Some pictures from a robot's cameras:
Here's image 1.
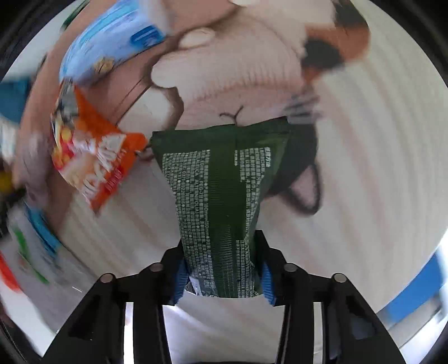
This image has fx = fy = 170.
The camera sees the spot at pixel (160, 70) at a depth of 9.5 centimetres.
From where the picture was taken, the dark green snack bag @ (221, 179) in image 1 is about 8.7 centimetres away.
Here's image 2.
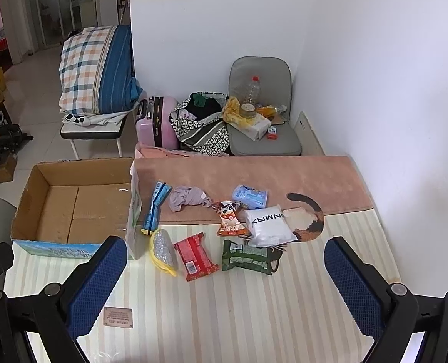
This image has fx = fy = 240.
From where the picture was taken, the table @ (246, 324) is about 48.3 centimetres away.
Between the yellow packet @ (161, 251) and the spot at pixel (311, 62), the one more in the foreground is the yellow packet @ (161, 251).
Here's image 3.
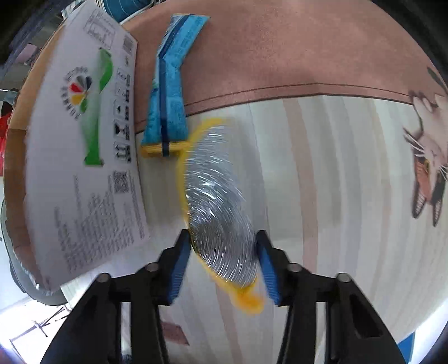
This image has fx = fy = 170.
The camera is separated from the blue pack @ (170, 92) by 13.1 centimetres.
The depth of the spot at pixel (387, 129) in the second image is 63.8 centimetres.
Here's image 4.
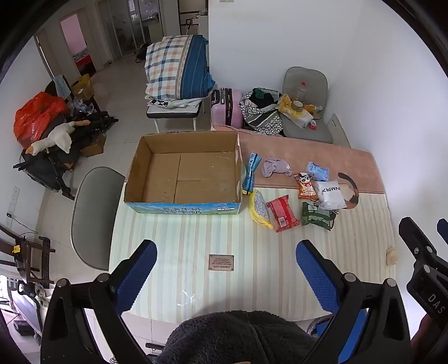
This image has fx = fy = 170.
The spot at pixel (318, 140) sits 104.9 centimetres from the camera.
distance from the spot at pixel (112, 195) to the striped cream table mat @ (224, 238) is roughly 42.2 centimetres
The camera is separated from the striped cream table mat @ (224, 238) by 51.0 centimetres.
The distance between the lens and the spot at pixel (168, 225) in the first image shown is 13.0 centimetres.
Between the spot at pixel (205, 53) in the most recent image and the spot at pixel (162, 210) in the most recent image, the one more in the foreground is the spot at pixel (162, 210) in the most recent image.
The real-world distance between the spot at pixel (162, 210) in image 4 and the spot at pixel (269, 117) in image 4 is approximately 98.4 centimetres.
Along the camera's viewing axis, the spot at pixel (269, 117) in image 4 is 111.8 centimetres out.
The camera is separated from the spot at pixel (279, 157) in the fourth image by 63.5 centimetres.
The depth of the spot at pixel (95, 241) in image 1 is 15.0 centimetres.
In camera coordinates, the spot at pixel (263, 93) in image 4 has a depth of 112.6 centimetres.
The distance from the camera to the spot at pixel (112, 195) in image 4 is 53.8 centimetres.
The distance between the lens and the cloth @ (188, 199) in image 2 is 66.1 centimetres.
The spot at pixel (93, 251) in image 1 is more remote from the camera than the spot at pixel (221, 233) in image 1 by 6.6 centimetres.
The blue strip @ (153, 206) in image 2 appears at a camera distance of 63.9 centimetres.
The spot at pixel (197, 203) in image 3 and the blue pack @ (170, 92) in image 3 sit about 9.9 centimetres from each other.
